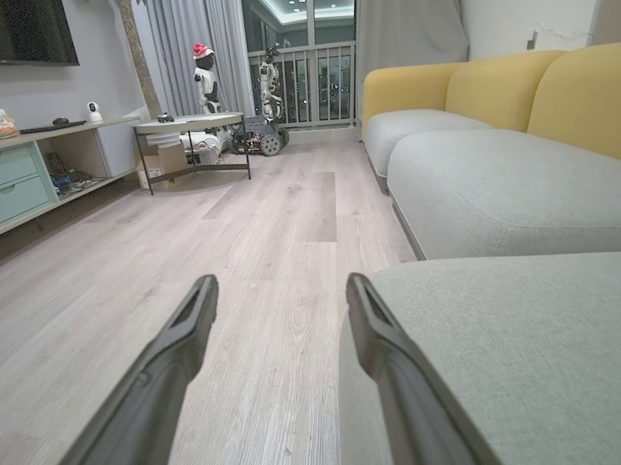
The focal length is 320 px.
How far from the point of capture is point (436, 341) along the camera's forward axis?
0.358 metres

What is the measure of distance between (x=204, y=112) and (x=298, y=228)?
227.4cm

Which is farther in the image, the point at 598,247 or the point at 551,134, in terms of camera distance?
the point at 551,134

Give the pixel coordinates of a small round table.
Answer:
(189, 128)

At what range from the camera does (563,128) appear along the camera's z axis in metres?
1.314

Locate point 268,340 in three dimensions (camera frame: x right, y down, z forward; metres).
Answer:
(-0.112, 0.290, 0.866)

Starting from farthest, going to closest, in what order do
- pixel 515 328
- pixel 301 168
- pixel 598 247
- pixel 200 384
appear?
pixel 301 168
pixel 200 384
pixel 598 247
pixel 515 328

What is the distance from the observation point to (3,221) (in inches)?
52.64

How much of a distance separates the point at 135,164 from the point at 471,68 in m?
2.364

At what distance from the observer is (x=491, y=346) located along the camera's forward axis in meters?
0.346

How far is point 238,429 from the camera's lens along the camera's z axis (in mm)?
640

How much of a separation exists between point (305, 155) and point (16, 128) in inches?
83.24

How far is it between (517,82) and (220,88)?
9.288ft

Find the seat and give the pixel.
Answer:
(546, 336)

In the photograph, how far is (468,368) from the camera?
0.324m

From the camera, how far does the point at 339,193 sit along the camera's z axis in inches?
76.33

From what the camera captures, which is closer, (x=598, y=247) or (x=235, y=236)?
(x=598, y=247)

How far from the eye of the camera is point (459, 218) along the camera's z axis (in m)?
0.793

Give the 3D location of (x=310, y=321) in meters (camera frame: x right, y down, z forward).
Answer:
(0.000, 0.255, 0.925)
